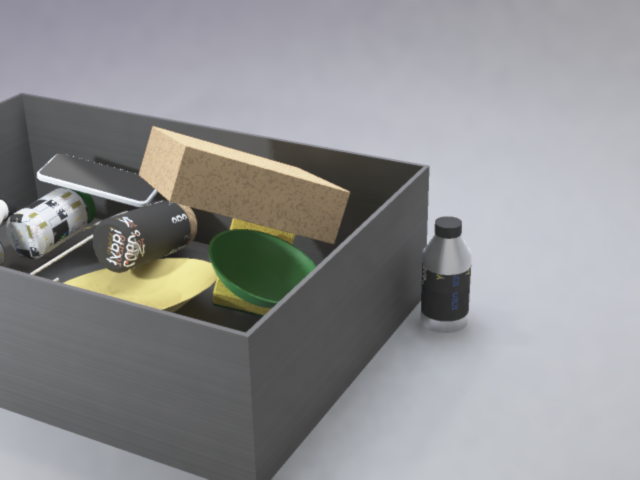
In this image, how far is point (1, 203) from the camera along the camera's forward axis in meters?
1.292

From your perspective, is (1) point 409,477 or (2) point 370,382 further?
(2) point 370,382

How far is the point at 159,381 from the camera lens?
0.939m

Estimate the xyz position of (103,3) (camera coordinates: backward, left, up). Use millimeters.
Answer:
(-2534, 526, 575)

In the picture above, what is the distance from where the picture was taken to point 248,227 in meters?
1.186

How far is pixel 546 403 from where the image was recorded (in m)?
1.060

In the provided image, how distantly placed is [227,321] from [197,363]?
30.0cm

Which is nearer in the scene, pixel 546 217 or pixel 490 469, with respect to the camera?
pixel 490 469

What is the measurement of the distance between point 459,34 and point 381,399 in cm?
134.3

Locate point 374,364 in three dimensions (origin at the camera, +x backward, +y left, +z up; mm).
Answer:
(-1128, -59, -135)

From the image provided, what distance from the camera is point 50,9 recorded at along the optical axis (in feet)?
8.175

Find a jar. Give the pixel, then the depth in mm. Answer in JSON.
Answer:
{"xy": [143, 235], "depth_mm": 1237}

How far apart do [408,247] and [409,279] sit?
0.044m

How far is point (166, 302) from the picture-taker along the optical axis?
3.919ft

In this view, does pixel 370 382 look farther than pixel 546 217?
No

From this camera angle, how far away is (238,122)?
1792 millimetres

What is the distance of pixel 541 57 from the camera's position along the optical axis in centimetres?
209.1

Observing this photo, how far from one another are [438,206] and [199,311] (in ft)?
1.380
